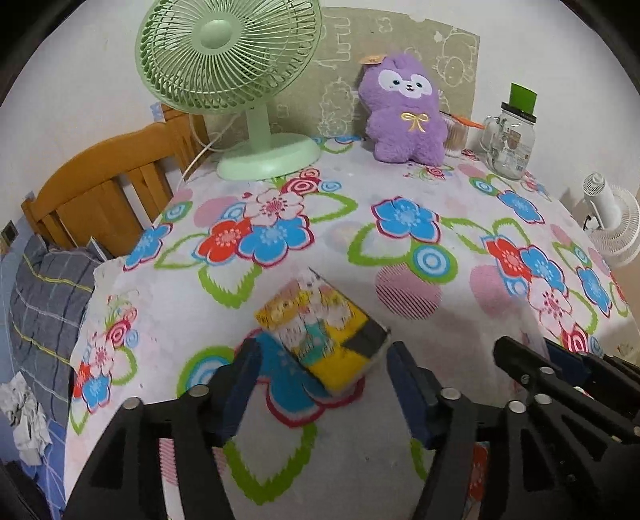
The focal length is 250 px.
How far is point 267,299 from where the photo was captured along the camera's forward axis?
18.5cm

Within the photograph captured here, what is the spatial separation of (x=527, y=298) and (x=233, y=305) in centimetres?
26.0

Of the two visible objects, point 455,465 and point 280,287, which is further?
point 280,287

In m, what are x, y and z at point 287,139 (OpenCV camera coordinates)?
(-0.059, -0.238, 0.367)

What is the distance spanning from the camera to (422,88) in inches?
11.00

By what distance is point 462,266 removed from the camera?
19.8cm

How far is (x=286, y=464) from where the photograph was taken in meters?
0.11

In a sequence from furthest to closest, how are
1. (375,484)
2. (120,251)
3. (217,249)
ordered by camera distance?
(120,251)
(217,249)
(375,484)

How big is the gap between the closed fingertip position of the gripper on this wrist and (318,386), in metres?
0.03

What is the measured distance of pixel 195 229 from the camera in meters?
0.25

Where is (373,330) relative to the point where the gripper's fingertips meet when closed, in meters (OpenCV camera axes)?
(0.029, -0.005, 0.008)

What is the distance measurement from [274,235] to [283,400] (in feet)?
0.50

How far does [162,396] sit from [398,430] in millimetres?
157

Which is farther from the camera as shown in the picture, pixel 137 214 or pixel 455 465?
pixel 137 214

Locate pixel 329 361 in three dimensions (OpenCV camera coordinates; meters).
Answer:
(0.004, 0.044, 0.127)

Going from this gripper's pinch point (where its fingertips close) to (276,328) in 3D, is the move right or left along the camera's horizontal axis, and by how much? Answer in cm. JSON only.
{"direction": "left", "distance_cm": 2.7}

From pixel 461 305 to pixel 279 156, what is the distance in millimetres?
304

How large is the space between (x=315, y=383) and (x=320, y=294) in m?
0.06

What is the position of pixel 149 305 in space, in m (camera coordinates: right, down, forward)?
(-0.157, 0.023, 0.183)

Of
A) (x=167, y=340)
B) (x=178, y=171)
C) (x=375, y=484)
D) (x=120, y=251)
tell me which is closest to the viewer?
(x=375, y=484)

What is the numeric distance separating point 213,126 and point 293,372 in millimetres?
497

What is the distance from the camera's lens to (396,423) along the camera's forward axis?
122mm

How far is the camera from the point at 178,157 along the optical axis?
0.40 m

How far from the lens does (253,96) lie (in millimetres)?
216

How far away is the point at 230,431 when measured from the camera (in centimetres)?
6.6

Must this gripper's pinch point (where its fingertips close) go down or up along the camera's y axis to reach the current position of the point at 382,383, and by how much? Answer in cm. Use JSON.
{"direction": "down", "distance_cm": 2.9}

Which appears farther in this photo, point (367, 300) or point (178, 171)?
point (178, 171)
